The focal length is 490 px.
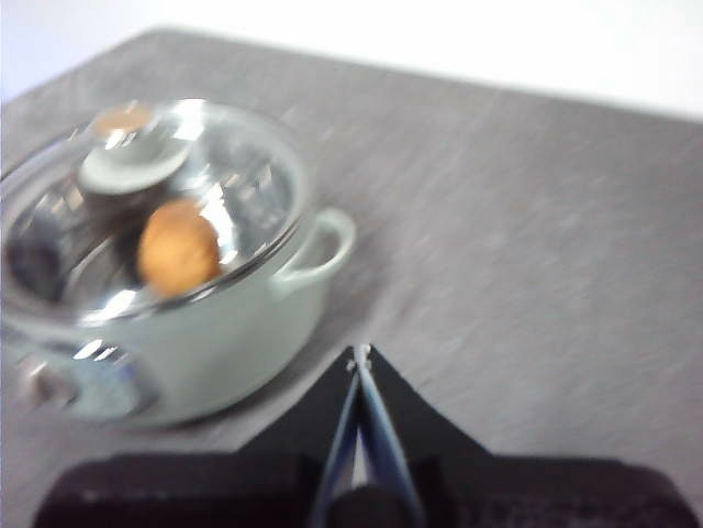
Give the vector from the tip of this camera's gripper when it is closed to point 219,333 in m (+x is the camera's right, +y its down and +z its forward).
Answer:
(-0.090, 0.020, 0.183)

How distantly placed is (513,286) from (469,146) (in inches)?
9.52

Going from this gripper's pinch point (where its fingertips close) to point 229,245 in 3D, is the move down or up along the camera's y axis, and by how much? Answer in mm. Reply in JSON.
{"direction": "up", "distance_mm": 41}

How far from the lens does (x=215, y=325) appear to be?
31.1 centimetres

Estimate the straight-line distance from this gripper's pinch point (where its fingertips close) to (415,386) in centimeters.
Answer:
27.7

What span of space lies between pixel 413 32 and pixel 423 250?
1.415ft

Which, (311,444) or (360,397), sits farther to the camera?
(360,397)

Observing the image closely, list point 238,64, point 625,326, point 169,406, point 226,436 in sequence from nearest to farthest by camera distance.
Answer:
point 169,406 → point 226,436 → point 625,326 → point 238,64

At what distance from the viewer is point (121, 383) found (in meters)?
0.31

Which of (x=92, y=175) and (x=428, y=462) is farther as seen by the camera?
(x=92, y=175)

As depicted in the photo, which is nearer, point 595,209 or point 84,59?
point 595,209

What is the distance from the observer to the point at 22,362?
30.7cm

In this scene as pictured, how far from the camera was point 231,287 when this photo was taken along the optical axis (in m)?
0.30

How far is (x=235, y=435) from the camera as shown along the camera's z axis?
375 millimetres

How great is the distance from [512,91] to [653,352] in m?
0.46

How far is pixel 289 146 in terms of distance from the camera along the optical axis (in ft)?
1.32

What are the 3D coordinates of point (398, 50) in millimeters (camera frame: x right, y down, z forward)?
(61, -341, 798)

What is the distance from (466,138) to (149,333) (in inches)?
19.21

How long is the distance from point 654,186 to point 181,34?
84.3 centimetres

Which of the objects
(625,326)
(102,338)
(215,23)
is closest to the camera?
(102,338)

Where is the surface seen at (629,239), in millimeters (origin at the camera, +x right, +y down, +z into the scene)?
(272, -23, 503)

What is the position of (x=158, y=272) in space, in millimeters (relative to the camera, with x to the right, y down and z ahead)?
(-153, 7, 376)

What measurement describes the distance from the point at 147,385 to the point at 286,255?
12.1cm

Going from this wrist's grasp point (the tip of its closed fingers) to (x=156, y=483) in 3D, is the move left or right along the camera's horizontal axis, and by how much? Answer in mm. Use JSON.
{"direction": "left", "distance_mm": 22}

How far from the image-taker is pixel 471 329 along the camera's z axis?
0.43 m

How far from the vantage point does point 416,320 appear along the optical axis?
1.454 feet

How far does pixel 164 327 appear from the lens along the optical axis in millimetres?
295
